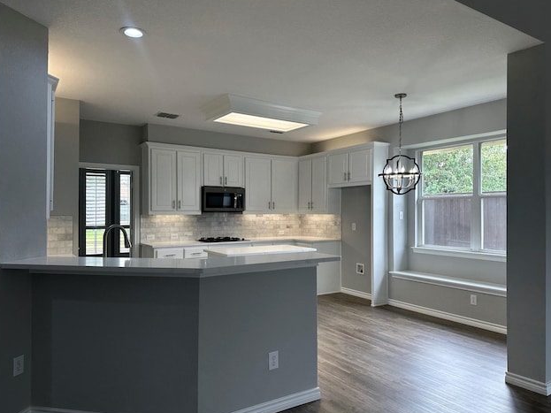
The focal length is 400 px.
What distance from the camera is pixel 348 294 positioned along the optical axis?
6579 mm

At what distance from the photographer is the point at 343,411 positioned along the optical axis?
8.94 ft

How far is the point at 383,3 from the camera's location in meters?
2.41

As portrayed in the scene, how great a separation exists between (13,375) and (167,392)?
0.96 m

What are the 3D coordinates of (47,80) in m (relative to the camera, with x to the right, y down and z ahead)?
(-1.58, -0.88, 2.75)

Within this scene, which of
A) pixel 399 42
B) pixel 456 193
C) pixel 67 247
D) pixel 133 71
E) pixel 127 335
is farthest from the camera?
pixel 456 193

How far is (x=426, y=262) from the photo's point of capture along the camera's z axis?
567 centimetres

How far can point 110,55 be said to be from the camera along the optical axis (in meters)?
3.21

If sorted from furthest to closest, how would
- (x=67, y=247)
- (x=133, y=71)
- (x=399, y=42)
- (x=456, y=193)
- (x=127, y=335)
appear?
(x=456, y=193)
(x=67, y=247)
(x=133, y=71)
(x=399, y=42)
(x=127, y=335)

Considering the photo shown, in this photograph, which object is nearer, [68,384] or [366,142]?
[68,384]

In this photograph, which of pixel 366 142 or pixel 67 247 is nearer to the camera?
pixel 67 247

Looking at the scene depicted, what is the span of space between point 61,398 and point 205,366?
0.96 metres

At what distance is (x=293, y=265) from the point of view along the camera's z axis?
2.67 m

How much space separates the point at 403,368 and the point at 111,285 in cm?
254

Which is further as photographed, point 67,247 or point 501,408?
point 67,247

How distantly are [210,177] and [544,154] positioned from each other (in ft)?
14.4

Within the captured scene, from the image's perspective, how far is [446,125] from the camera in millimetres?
5145

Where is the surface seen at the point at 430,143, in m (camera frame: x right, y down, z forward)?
(2.13, -0.86, 5.44)

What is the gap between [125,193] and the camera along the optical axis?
579 centimetres

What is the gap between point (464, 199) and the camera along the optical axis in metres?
5.22

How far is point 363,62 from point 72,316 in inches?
115

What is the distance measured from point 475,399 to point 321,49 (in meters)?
2.86

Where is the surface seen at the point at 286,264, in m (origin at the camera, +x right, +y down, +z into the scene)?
(0.08, 0.39, 2.63)
